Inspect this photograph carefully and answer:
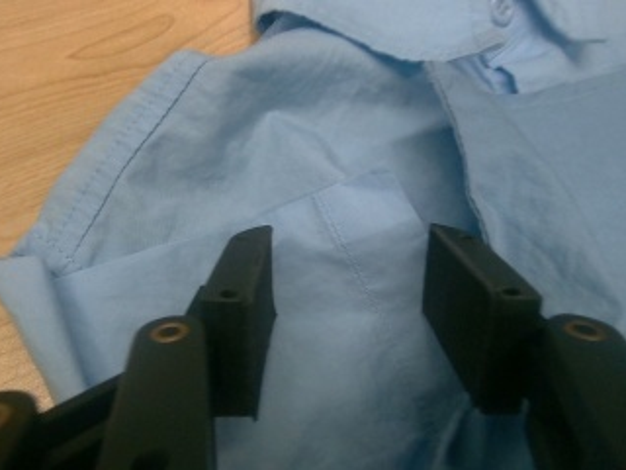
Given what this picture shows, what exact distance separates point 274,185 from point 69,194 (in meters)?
0.046

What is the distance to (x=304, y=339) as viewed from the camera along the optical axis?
9.0cm

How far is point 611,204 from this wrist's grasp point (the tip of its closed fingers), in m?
0.076

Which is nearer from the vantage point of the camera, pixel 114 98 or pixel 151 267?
pixel 151 267

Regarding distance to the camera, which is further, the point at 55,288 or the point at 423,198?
the point at 423,198

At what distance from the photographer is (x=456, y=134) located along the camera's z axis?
107mm

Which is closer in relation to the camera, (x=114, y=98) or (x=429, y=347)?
(x=429, y=347)

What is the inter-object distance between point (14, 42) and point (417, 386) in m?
0.155

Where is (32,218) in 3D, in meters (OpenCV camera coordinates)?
(-0.074, -0.004, 0.110)

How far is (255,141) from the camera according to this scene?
10.5cm

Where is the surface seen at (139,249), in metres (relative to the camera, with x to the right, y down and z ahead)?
(-0.038, 0.003, 0.092)

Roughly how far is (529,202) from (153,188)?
8.8cm

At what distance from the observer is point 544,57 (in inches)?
5.46

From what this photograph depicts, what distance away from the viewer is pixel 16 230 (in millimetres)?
108

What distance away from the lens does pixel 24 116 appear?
0.398ft

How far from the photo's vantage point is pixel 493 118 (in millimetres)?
114

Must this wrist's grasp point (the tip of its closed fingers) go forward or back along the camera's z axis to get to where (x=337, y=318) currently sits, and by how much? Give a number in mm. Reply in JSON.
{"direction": "back", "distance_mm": 20}

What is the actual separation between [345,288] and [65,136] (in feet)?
0.304

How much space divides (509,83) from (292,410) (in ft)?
0.388

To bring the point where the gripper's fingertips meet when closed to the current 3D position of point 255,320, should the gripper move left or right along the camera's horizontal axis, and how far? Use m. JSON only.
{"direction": "left", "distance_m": 0.019}

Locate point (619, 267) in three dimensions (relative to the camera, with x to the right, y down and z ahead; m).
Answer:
(0.079, 0.008, 0.109)

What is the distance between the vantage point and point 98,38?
0.449ft

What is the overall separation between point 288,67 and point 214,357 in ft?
0.240

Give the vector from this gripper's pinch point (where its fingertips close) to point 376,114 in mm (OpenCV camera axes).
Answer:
(9, -39, 4)

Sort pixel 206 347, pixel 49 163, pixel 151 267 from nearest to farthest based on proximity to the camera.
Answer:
pixel 206 347 → pixel 151 267 → pixel 49 163

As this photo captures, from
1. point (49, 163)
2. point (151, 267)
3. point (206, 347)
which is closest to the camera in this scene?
point (206, 347)

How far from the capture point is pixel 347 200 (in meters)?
0.101
